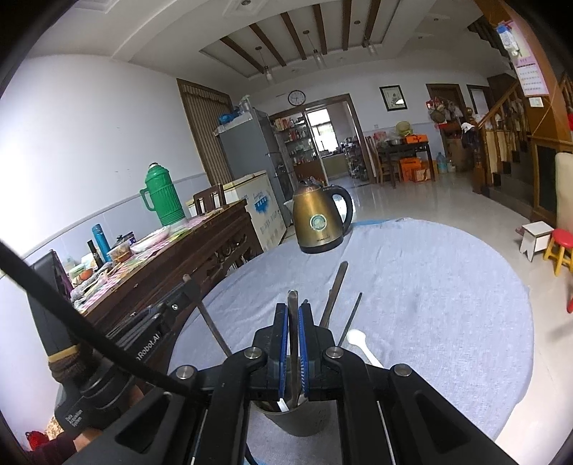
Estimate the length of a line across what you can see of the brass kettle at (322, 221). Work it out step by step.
True size ≈ 20.5 cm
Endpoints: (322, 187), (322, 251)
Size in the image = 251 - 187 = 64 px
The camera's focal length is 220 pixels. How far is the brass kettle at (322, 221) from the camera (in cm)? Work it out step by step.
Depth = focal length × true size / size in the image = 220 × 20.5 / 64 = 70.5 cm
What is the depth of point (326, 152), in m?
4.461
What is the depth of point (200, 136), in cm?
235.2
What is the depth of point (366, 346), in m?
0.324
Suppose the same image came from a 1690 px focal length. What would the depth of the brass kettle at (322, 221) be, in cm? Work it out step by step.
Depth = focal length × true size / size in the image = 1690 × 20.5 / 64 = 541.3 cm
